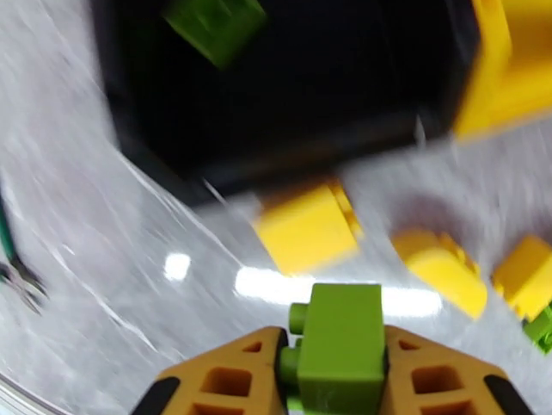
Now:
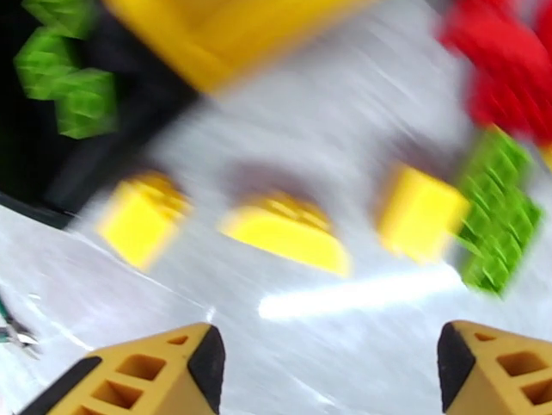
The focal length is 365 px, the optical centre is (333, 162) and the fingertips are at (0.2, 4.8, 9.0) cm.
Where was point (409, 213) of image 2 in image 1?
[537, 278]
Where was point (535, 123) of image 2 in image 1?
out of view
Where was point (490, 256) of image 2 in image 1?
out of view
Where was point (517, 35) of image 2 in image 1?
out of view
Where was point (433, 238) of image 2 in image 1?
[540, 301]
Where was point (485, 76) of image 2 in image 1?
out of view
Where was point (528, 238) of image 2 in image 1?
out of view
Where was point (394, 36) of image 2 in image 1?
out of view
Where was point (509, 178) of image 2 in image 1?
out of view
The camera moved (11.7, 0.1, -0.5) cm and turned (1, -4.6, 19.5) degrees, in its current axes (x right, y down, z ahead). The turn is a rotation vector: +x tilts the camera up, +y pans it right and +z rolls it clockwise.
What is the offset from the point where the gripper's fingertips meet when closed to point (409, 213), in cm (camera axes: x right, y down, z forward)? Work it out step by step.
Same point in image 1: (537, 278)
Lens distortion: too large to triangulate
Estimated depth ~ 17.5 cm
Right of the camera ~ 3.8 cm
Down from the camera ~ 2.5 cm
Offset = (right, down, depth) - fingertips = (3.8, 2.5, 17.5) - (0.2, 4.8, 9.0) = (3.6, -2.3, 8.5) cm
Between the fingers? no
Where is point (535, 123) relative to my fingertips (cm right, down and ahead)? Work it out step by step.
Same point in image 1: out of view, so can't triangulate
Estimated depth ~ 18.5 cm
Right of the camera ~ 11.8 cm
Down from the camera ~ -2.3 cm
Offset = (right, down, depth) - fingertips = (11.8, -2.3, 18.5) - (0.2, 4.8, 9.0) = (11.6, -7.1, 9.5) cm
Between the fingers? no
